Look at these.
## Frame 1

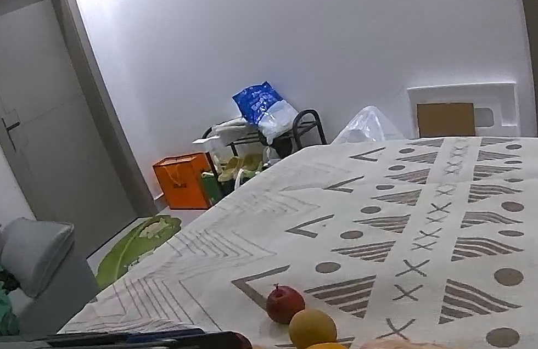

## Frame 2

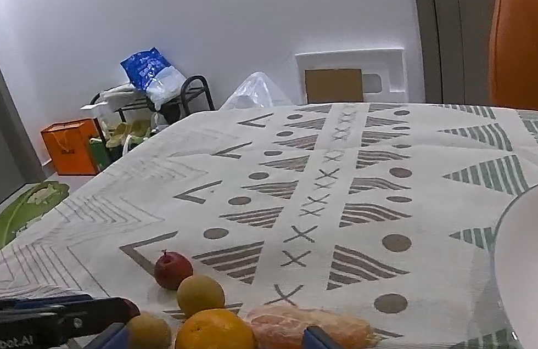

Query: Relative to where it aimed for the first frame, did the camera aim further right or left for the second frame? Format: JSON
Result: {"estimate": "right"}
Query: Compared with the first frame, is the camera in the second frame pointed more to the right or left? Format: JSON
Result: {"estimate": "right"}
